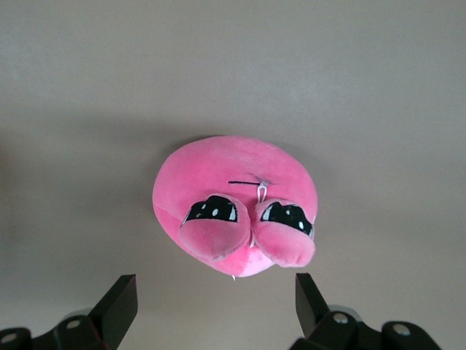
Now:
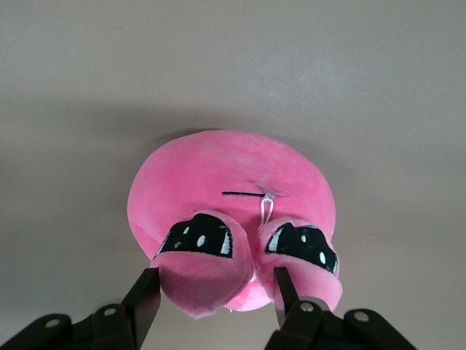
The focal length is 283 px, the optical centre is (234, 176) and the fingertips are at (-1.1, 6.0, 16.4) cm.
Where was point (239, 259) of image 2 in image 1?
[242, 223]
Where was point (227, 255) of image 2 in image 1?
[234, 220]
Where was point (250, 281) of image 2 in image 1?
[250, 246]
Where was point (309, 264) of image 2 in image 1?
[290, 228]
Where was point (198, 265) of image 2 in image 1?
[214, 226]
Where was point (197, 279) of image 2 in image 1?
[213, 235]
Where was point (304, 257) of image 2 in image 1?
[288, 223]
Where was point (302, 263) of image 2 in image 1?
[286, 227]
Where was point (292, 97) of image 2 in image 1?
[283, 109]
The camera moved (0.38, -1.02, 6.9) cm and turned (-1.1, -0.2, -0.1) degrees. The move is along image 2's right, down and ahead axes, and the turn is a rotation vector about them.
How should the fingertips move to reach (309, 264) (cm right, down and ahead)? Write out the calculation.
In image 1: (290, 228)
Lens distortion: small
Without the rotation = (290, 228) rotated by (1.1, 0.2, 0.1) degrees = (291, 223)
Parallax in y = 223 - 264 = -41 px
Pixels from centre = 223 - 176 = 47 px
Depth = (focal length * move down - pixels from centre * move ahead) / parallax = (283 * (-1.02) - 47 * 6.9) / (-41) = (-288.66 - 324.3) / (-41) = -612.96 / (-41) = 15.0 cm
Right of the camera = (x - centre x) * depth / focal length = (309 - 234) * 15.0 / 283 = 4.0 cm
Down from the camera = (y - centre y) * depth / focal length = (264 - 176) * 15.0 / 283 = 4.7 cm
Offset = (right, down, depth) - fingertips = (4.0, 4.7, 15.0) - (-1.1, 6.0, 16.4) = (5.1, -1.3, -1.4) cm
Between the fingers? no
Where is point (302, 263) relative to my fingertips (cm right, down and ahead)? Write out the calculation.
In image 1: (286, 227)
Lens distortion: small
Without the rotation = (286, 227) rotated by (1.1, 0.2, 0.1) degrees = (287, 222)
Parallax in y = 222 - 263 = -41 px
Pixels from centre = 222 - 176 = 46 px
Depth = (focal length * move down - pixels from centre * move ahead) / parallax = (283 * (-1.02) - 46 * 6.9) / (-41) = (-288.66 - 317.4) / (-41) = -606.06 / (-41) = 14.8 cm
Right of the camera = (x - centre x) * depth / focal length = (302 - 234) * 14.8 / 283 = 3.6 cm
Down from the camera = (y - centre y) * depth / focal length = (263 - 176) * 14.8 / 283 = 4.5 cm
Offset = (right, down, depth) - fingertips = (3.6, 4.5, 14.8) - (-1.1, 6.0, 16.4) = (4.7, -1.5, -1.6) cm
Between the fingers? maybe
